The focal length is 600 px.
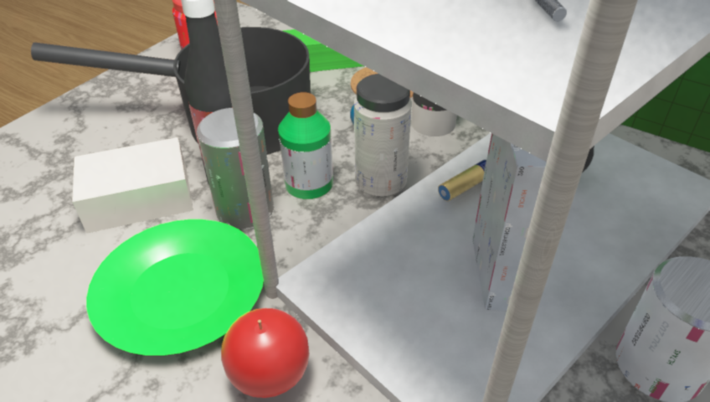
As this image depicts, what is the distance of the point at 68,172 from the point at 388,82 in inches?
16.31

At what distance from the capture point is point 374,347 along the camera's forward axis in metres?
0.532

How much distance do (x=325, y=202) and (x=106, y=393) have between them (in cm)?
30.2

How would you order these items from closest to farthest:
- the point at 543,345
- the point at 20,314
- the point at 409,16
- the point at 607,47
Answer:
1. the point at 607,47
2. the point at 409,16
3. the point at 543,345
4. the point at 20,314

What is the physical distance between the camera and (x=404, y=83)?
0.300m

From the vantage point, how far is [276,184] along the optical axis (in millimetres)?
720

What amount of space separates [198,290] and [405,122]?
0.275 metres

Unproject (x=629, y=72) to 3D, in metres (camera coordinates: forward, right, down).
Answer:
(0.279, 0.128, -0.060)

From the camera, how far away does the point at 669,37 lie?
11.95 inches

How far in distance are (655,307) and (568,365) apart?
0.313 ft

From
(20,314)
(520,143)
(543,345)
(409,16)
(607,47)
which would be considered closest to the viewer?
(607,47)

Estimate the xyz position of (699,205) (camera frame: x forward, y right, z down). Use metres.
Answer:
(0.662, 0.382, 0.005)

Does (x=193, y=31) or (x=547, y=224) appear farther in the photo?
(x=193, y=31)

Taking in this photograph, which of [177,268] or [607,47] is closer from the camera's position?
[607,47]

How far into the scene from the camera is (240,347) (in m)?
0.479

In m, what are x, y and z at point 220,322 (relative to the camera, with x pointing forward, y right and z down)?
(0.558, -0.125, 0.114)

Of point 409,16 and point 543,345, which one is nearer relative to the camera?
point 409,16

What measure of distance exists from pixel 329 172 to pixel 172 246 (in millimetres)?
193

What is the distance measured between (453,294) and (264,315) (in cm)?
18.7

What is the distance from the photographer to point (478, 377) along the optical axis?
1.673 ft

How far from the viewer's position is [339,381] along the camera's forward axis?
52.6 cm

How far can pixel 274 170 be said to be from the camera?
2.426 feet

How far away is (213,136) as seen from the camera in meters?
0.588
